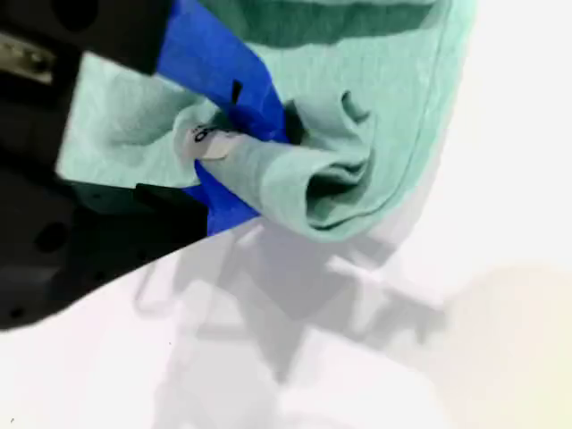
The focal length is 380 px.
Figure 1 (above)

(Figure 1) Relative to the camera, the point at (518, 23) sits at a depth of 11.7 cm.
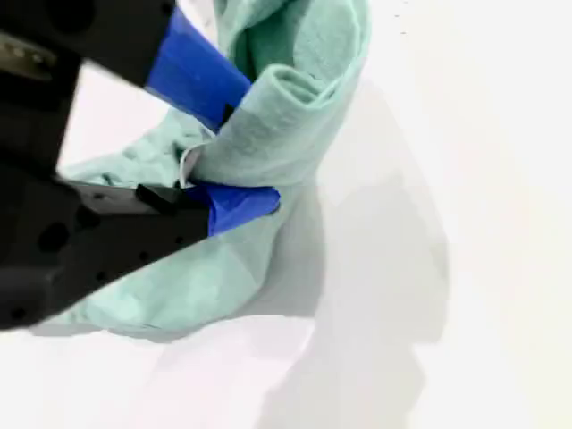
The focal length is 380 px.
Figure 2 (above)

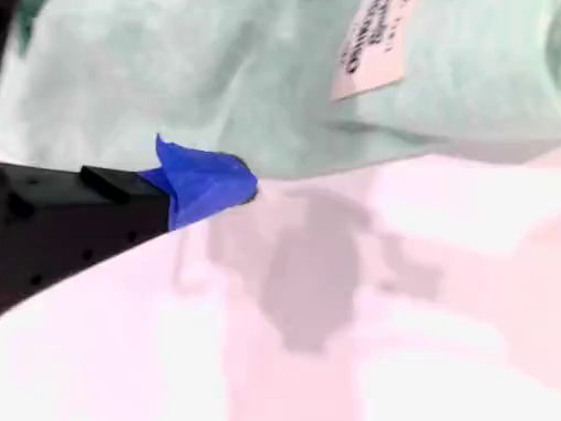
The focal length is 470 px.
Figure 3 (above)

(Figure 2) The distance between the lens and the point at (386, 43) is 20.8 cm.
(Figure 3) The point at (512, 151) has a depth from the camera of 9.8 cm.
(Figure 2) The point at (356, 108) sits 19.9 cm from the camera.
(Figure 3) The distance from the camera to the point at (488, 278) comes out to 10.4 cm.
